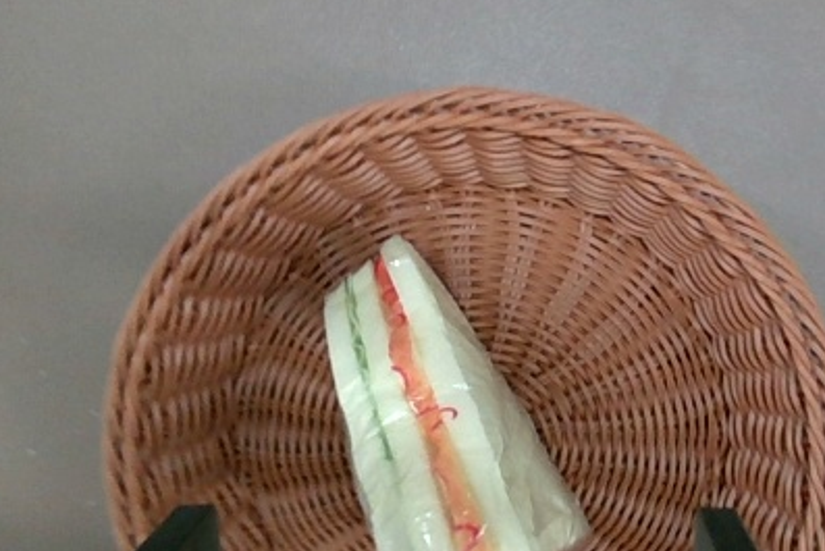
The correct sideways move for the gripper to avoid the sandwich at <437, 470> is to the right.
To reach the sandwich at <437, 470>, the basket at <684, 294> would have to move horizontally in the image, toward the left.
Along the image's vertical axis, the basket at <684, 294> is displaced from the sandwich at <437, 470> in this direction: up.
